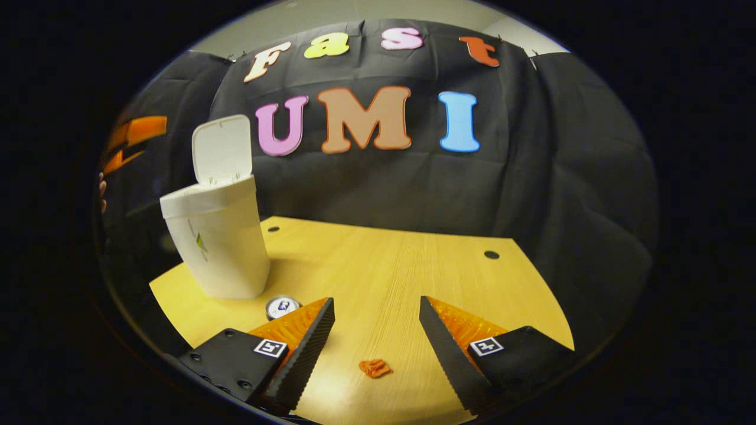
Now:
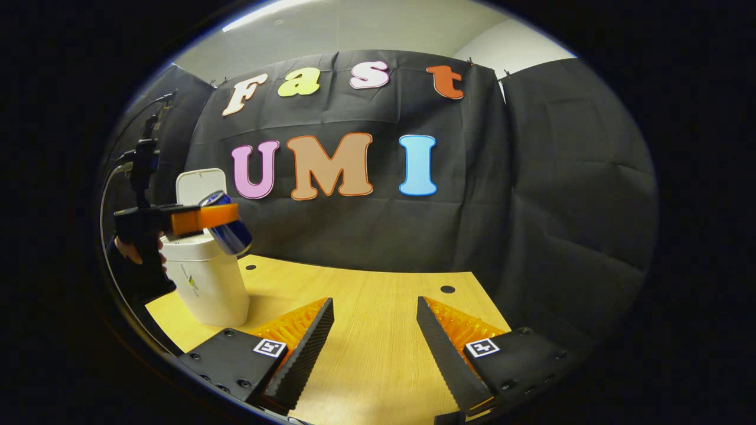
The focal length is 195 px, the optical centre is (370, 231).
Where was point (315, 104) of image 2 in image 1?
[346, 63]
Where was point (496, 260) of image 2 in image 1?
[534, 229]
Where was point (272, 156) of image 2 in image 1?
[301, 111]
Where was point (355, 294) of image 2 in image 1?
[391, 257]
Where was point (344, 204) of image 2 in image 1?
[379, 159]
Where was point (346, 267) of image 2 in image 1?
[381, 227]
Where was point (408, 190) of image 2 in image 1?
[449, 145]
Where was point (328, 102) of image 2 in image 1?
[359, 60]
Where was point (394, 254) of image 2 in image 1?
[433, 214]
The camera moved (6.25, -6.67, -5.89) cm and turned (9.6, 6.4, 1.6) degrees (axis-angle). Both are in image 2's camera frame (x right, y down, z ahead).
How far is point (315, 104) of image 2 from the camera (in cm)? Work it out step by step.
Same point in image 1: (346, 63)
Lens distortion: too large to triangulate
Depth by eye ~ 68.1 cm
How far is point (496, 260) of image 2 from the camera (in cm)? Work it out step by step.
Same point in image 1: (534, 229)
Lens distortion: too large to triangulate
Depth by eye ~ 76.9 cm
